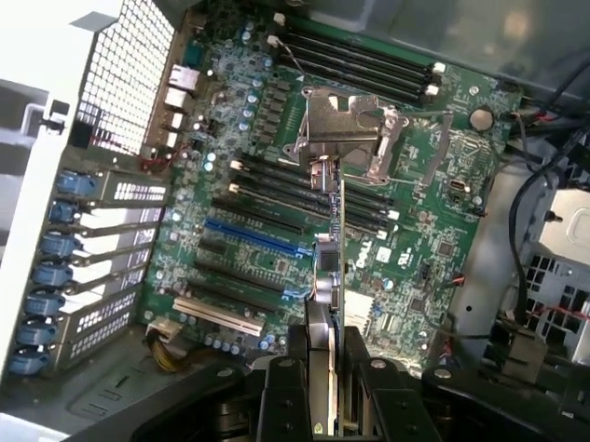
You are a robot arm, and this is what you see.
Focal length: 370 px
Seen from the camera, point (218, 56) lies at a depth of 0.34 m.
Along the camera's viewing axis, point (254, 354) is 0.34 m out.
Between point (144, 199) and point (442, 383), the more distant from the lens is point (144, 199).
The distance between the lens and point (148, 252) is 0.35 m.
